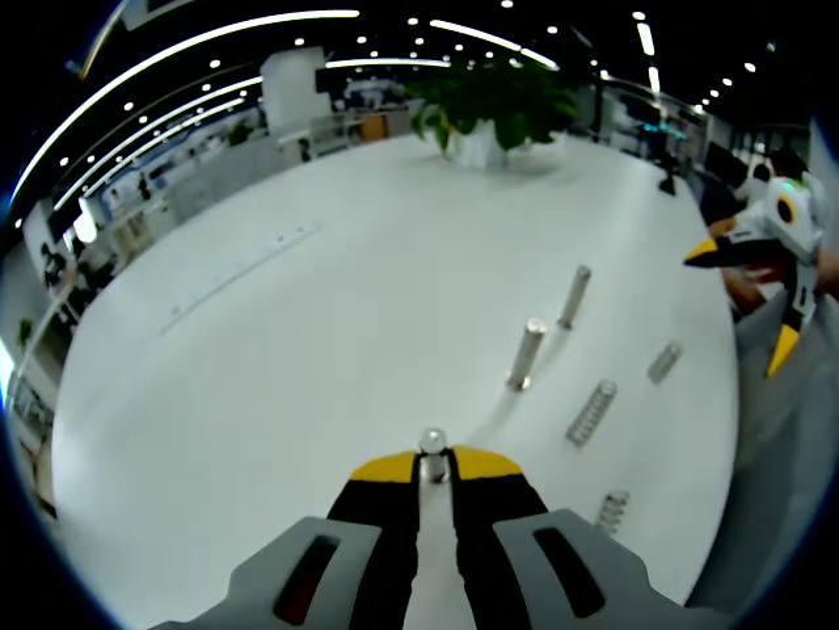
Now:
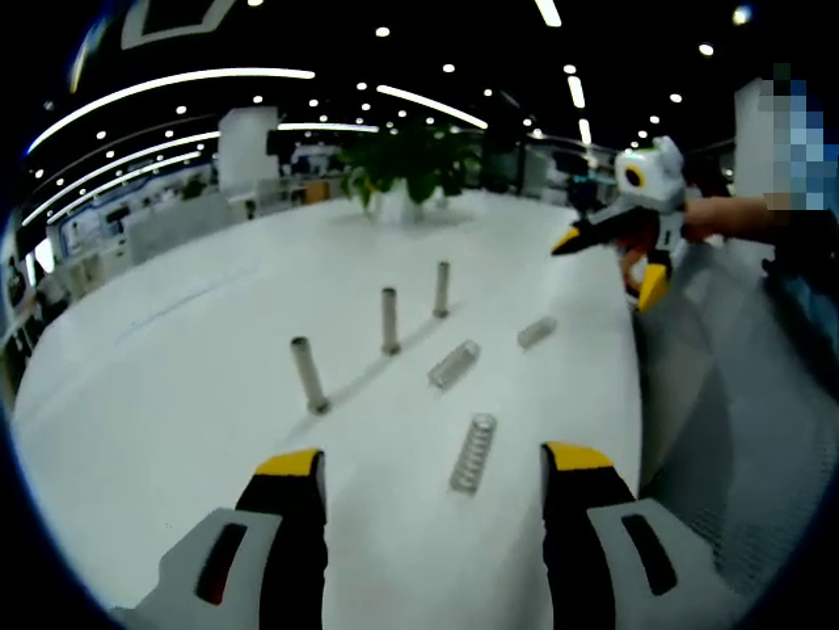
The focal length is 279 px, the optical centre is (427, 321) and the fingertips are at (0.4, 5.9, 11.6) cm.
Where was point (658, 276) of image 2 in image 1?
[790, 346]
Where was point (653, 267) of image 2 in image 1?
[788, 331]
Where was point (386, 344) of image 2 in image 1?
[513, 378]
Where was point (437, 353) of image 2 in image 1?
[565, 388]
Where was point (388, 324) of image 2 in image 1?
[523, 363]
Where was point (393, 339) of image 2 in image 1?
[524, 375]
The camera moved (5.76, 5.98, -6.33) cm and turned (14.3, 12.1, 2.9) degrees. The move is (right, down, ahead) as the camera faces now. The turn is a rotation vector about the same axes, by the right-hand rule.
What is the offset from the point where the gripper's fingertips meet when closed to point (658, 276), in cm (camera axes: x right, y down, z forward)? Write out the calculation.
Same point in image 1: (790, 346)
Lens distortion: too large to triangulate
Depth by eye: about 17.7 cm
Right of the camera: about 20.0 cm
Down from the camera: about -3.9 cm
From the fingertips = (right, down, depth) - fingertips = (20.0, -3.9, 17.7) - (0.4, 5.9, 11.6) = (19.6, -9.8, 6.1) cm
Between the fingers? no
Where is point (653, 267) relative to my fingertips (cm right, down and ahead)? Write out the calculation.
Same point in image 1: (788, 331)
Lens distortion: significant, but it mostly cancels in the depth
Without the rotation = (788, 331) rotated by (-14.3, -12.1, -2.9) degrees = (672, 379)
Parallax in y = 379 - 267 = 112 px
Pixels from centre = 379 - 321 = 58 px
Depth = (focal length * move down - pixels from centre * move ahead) / parallax = (279 * 5.98 - 58 * (-6.33)) / 112 = (1668.42 - (-367.14)) / 112 = 2035.56 / 112 = 18.2 cm
Right of the camera: about 19.9 cm
Down from the camera: about -4.8 cm
From the fingertips = (right, down, depth) - fingertips = (19.9, -4.8, 18.2) - (0.4, 5.9, 11.6) = (19.5, -10.7, 6.6) cm
Between the fingers? no
